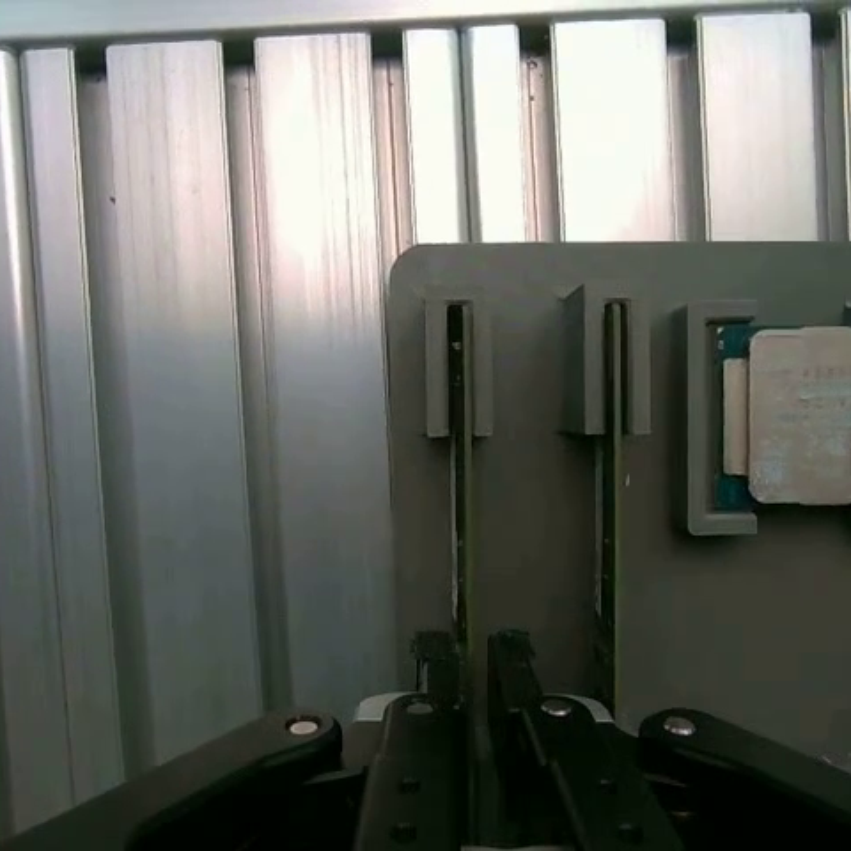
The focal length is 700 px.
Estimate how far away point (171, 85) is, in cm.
18.8
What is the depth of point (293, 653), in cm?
19.0
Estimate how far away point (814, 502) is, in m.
0.171
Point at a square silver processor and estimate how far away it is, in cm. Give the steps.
Pixel: (830, 389)
Opposite edges: (832, 328), (832, 504)
Span in the image = 504 - 328 = 176 px
True span: about 4.3 cm
Depth = focal length * true span / span in the image = 700 * 4.3 / 176 = 17.1 cm
